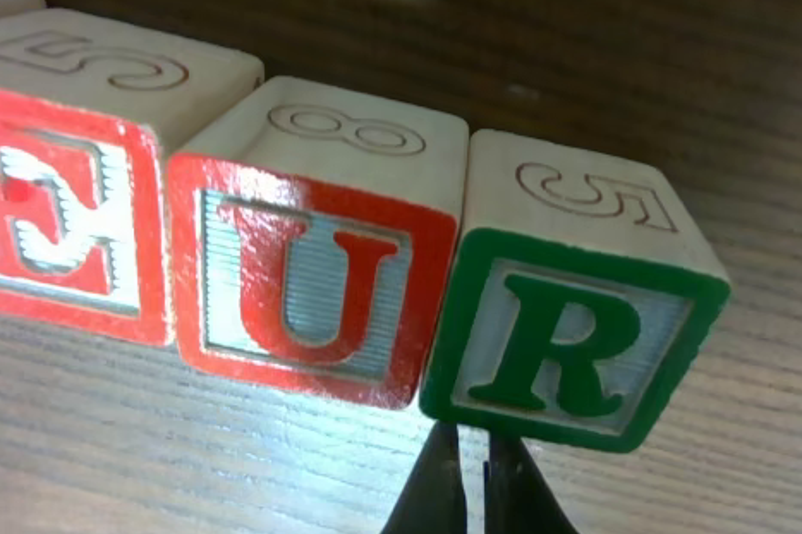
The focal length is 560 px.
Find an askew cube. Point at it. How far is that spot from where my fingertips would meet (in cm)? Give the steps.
Where the fingertips would meet: pixel (457, 464), depth ≈ 9.5 cm
Askew cube: pixel (316, 184), depth ≈ 5.6 cm
Forward = object depth − fingertip depth = 5.6 − 9.5 = -3.9 cm
Right of the fingertips ≈ -1.4 cm
Down from the fingertips ≈ -4.2 cm
Straight-line distance = √(forward² + right² + down²) = √((-3.9)² + (-1.4)² + (-4.2)²) = 5.9 cm
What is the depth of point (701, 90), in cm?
7.8
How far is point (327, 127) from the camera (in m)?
0.067
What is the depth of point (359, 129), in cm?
6.9
